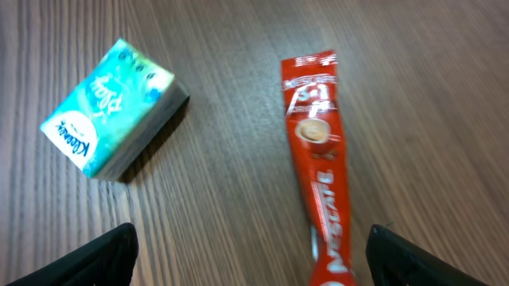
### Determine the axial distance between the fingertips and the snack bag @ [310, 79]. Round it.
0.09 m

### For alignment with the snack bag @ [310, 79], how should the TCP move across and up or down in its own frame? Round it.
0.03 m right and 0.04 m up

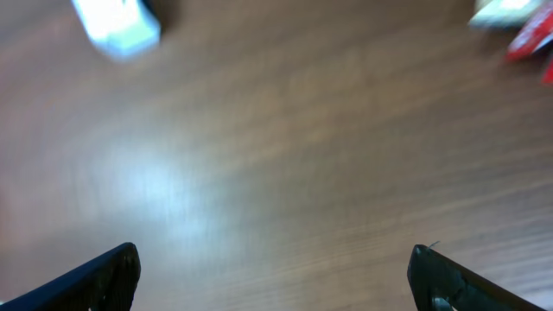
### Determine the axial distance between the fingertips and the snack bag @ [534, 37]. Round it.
0.24 m

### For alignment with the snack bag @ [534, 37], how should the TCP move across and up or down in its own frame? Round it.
0.26 m right and 0.06 m up

